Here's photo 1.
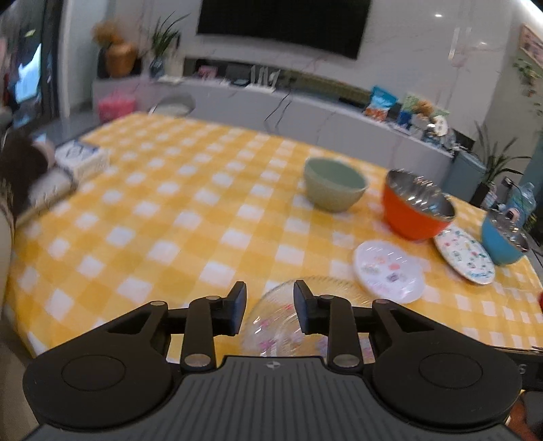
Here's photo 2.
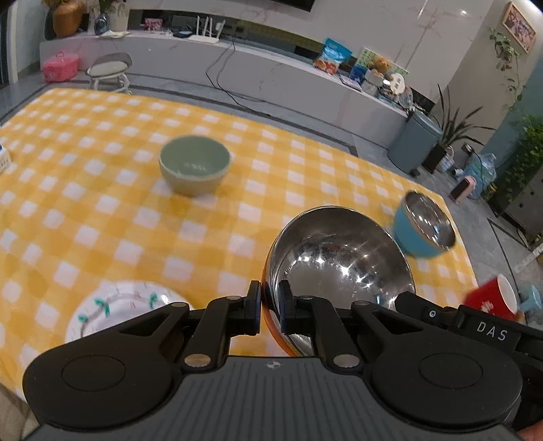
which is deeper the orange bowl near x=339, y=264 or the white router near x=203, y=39 white router
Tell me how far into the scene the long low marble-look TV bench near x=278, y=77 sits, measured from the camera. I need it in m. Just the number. 1.40
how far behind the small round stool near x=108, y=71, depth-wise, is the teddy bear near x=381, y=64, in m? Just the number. 0.39
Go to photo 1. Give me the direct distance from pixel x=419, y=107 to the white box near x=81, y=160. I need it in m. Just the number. 1.99
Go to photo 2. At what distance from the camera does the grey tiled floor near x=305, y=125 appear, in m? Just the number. 1.47
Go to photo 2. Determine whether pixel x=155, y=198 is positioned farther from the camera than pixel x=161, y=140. No.
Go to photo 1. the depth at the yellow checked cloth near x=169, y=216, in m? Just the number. 0.29
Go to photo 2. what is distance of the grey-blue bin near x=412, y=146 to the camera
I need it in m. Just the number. 1.43
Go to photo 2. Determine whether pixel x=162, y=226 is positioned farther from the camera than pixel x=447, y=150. No.
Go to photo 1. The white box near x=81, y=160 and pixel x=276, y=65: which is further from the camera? pixel x=276, y=65
